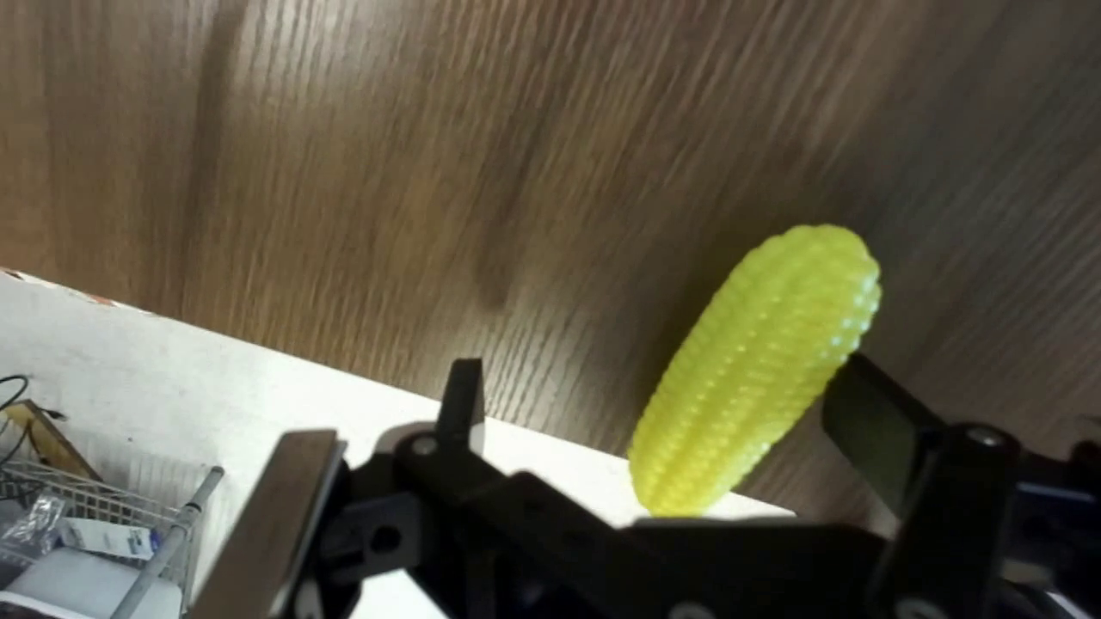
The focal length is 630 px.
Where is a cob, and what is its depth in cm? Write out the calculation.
Position in the image: (754, 370)
Edges: (642, 505), (853, 233)
Span in pixels = sqrt((853 - 642)**2 + (505 - 233)**2) = 344 px
Physical span ~ 8.7 cm
Depth = focal length * physical span / span in pixels = 630 * 8.7 / 344 = 15.9 cm
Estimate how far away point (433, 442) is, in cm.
11.5
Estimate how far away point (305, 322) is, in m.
0.180
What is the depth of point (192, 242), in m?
0.169
